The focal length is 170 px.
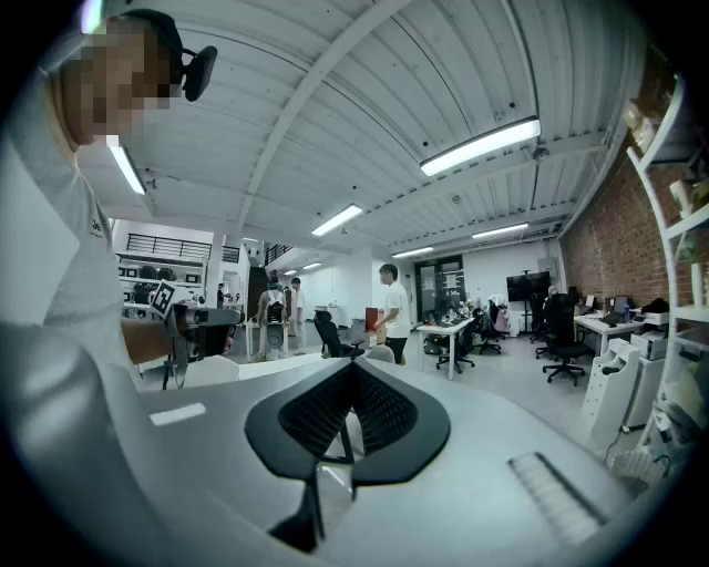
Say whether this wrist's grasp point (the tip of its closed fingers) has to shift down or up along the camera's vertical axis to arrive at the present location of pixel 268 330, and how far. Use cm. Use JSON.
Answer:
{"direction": "down", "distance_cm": 88.7}

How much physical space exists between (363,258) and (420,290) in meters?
2.313

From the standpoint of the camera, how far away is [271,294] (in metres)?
2.841

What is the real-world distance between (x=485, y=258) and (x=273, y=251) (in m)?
7.428

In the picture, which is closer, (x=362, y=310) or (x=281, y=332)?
(x=281, y=332)

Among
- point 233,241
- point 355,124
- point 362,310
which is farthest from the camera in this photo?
point 233,241

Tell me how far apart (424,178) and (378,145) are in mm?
916

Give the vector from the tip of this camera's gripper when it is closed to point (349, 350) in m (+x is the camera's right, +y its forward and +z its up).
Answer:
(-0.069, 2.399, -1.122)

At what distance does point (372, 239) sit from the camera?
4.537 metres

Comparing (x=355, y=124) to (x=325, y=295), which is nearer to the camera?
(x=355, y=124)

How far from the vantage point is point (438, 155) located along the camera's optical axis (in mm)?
1302

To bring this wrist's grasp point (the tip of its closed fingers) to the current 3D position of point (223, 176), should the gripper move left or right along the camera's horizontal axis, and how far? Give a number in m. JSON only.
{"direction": "left", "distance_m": 1.861}

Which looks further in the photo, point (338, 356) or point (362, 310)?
point (362, 310)

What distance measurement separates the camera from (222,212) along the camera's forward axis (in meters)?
2.744

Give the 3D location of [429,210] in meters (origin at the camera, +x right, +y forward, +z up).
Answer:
(1.474, 3.016, 1.283)

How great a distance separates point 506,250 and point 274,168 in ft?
18.927

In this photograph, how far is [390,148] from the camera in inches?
64.57

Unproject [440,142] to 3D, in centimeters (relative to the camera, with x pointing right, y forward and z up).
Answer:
(96.4, 145.7, 150.2)

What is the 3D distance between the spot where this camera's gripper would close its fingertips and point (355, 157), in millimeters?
2260

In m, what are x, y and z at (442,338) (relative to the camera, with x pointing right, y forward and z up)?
(1.819, 3.104, -1.287)

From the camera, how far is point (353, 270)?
16.926 ft

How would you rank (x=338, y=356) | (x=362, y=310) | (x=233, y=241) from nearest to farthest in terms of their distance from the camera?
(x=338, y=356) < (x=362, y=310) < (x=233, y=241)

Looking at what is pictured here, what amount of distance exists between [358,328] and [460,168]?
159.64 inches

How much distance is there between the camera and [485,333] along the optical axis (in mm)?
2850

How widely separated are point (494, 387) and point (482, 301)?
339.8 centimetres

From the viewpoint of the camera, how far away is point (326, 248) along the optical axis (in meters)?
4.764

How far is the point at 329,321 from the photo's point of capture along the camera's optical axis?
2.189 meters
